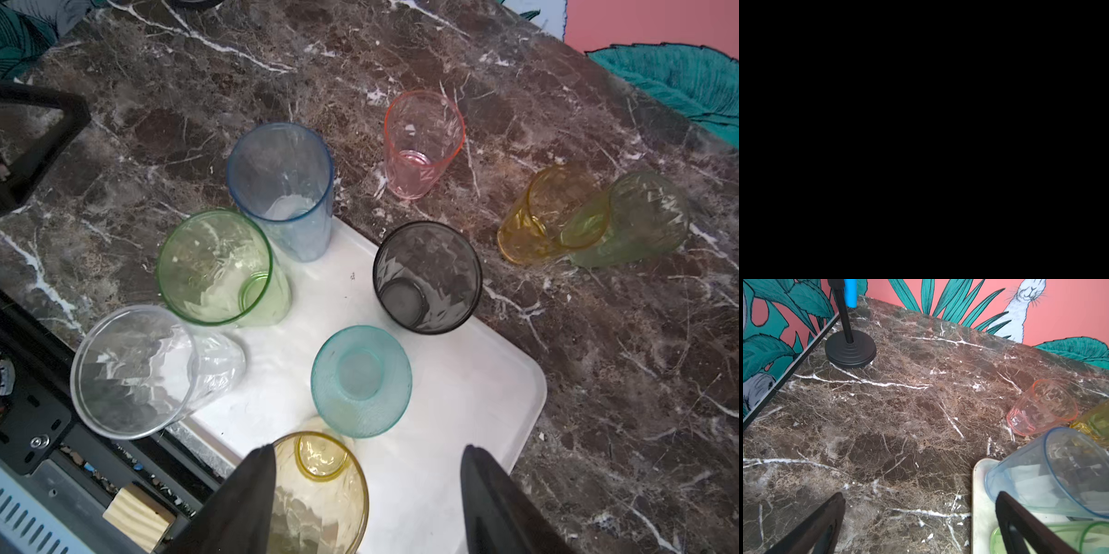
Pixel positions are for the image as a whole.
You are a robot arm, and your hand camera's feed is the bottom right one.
### How far left/right, up/down and in/out from the fingertips is the black round stand located at (x=850, y=350)? [centimetres] Just the number. Positive means left and down and forward.
[14.9, -4.6, 30.8]

